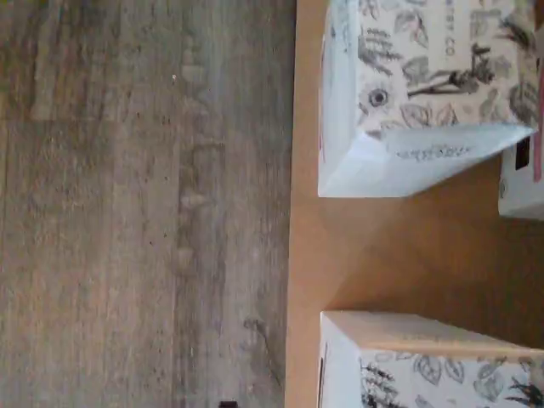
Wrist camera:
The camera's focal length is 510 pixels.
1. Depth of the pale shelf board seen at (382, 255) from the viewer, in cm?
Around 35.8 centimeters.
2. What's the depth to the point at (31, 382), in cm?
I'd estimate 41.6 centimeters.
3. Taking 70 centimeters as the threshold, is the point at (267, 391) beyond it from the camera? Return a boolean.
False
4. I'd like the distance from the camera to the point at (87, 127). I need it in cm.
I'd say 43.5 centimeters.
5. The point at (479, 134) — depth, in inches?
7.3 inches.
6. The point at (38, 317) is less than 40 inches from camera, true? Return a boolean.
True
